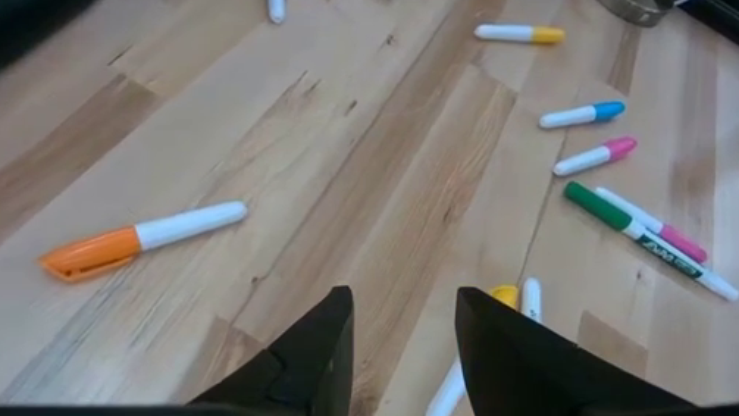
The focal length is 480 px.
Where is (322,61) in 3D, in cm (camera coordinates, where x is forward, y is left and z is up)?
(31.8, 3.1, 9.6)

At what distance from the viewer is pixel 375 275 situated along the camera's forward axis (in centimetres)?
24.8

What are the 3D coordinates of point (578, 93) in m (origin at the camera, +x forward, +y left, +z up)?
(0.393, -0.170, 0.093)

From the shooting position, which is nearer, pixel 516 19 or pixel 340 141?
pixel 340 141

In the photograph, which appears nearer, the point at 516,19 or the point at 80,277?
the point at 80,277

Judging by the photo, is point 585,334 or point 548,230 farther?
point 548,230

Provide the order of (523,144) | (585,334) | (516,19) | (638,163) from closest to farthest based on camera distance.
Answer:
(585,334), (523,144), (638,163), (516,19)

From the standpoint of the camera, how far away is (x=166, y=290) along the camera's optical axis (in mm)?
210

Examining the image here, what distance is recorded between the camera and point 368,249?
25.5cm

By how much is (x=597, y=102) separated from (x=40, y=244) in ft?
1.30

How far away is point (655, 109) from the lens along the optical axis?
41.8 centimetres

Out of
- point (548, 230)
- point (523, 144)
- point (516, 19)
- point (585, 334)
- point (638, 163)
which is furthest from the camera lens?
point (516, 19)

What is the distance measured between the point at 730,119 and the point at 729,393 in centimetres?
28.6

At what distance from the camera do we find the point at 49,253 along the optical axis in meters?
0.20

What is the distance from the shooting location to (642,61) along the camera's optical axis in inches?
17.92

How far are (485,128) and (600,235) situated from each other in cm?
10.5

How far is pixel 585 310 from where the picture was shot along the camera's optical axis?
10.98 inches

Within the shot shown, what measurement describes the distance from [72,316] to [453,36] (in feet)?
1.05

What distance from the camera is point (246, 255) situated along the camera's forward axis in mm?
231

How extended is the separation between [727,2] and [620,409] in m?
0.67

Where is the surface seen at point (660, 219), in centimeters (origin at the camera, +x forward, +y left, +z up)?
(34.3, -21.0, -0.9)

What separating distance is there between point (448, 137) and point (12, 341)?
0.839 ft

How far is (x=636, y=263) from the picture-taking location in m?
0.31
